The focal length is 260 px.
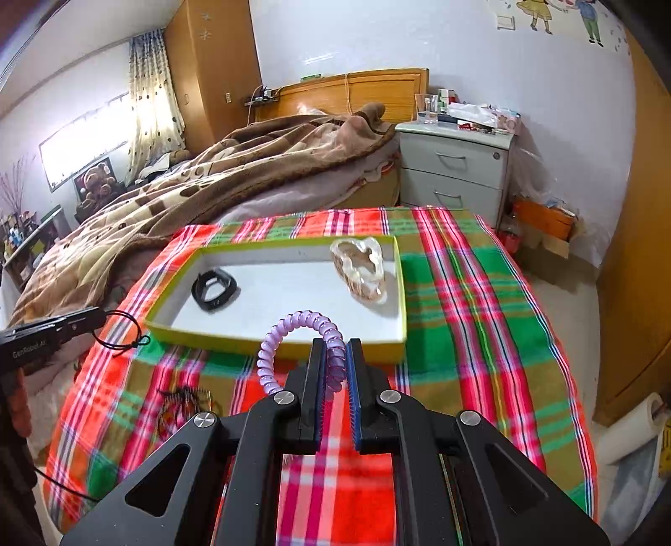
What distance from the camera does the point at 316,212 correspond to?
1.382ft

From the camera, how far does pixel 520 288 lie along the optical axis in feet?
0.786

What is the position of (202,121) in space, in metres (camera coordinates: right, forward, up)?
(-1.040, 1.571, 1.278)

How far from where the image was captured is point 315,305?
267 millimetres

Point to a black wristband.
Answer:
(212,289)

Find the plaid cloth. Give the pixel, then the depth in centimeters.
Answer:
(461, 303), 24.1 centimeters

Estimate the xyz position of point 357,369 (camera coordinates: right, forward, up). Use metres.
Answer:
(0.009, 0.094, -0.033)

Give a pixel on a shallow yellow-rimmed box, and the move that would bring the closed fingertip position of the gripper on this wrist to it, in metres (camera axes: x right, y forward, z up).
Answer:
[176, 331], offset (-0.157, 0.090, -0.012)

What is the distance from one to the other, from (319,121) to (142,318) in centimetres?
114.5

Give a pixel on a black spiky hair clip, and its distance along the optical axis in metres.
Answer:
[184, 398], 0.187 metres

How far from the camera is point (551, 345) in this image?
18.0 cm

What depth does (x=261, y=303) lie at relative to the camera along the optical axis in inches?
10.95

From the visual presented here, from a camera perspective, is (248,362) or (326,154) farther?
(326,154)

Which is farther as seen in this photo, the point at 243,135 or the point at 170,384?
the point at 243,135

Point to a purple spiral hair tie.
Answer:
(302, 340)

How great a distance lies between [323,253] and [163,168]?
231.3 cm

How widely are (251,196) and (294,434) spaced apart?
62.4cm

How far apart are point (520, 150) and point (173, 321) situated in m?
1.181

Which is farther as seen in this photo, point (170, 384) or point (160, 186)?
point (160, 186)

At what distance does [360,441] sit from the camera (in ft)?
0.216

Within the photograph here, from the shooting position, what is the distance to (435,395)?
0.176 m

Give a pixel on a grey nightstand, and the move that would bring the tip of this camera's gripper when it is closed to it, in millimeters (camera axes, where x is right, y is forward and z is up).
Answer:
[456,167], offset (401, 586, 410)

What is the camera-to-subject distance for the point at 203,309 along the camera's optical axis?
28.1cm
